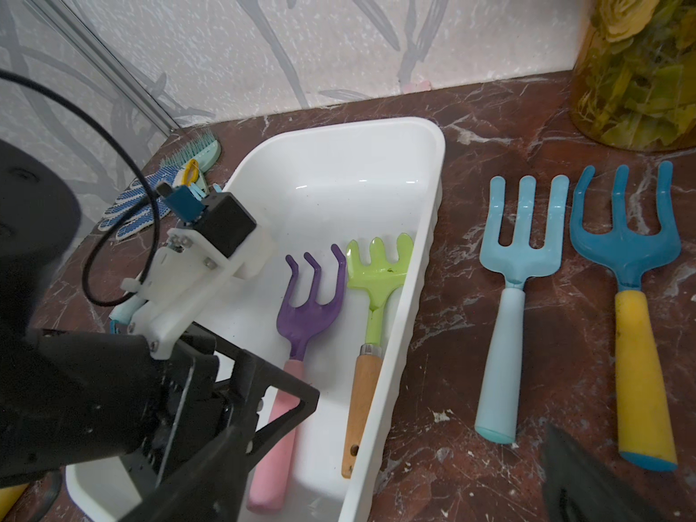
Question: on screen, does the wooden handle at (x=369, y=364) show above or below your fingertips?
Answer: above

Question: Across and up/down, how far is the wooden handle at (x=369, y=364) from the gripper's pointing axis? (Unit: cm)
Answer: left: 2 centimetres, then down: 8 centimetres

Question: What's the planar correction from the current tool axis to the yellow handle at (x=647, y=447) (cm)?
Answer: right: 14 centimetres, then down: 7 centimetres

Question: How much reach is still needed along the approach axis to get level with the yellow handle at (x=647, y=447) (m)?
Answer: 0.05 metres

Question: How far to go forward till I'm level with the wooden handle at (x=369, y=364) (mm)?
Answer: 119 millimetres

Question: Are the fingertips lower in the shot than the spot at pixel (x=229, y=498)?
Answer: no

